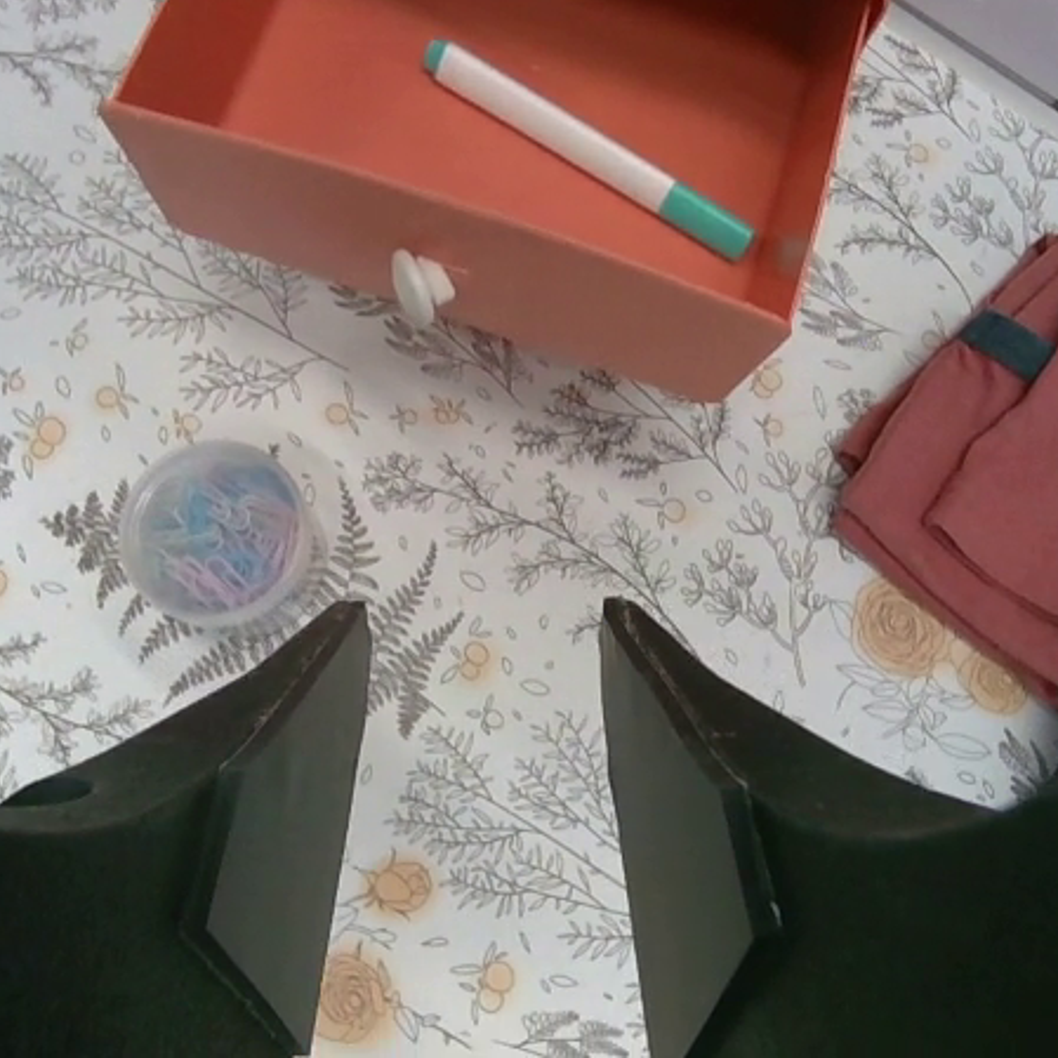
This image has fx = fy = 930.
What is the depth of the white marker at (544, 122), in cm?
30.3
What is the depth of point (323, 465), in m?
0.35
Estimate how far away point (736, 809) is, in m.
0.07
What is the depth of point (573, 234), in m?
0.30
